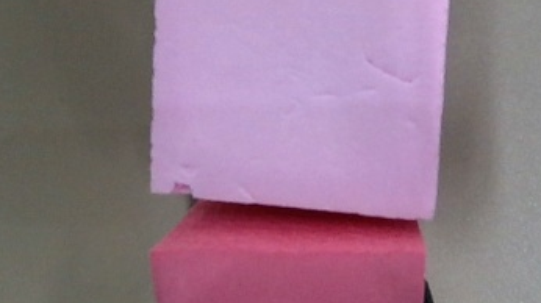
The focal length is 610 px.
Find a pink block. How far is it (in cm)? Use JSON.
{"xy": [300, 39], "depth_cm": 12.8}
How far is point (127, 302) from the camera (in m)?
0.206
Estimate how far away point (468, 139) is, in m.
0.185
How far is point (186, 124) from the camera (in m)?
0.133
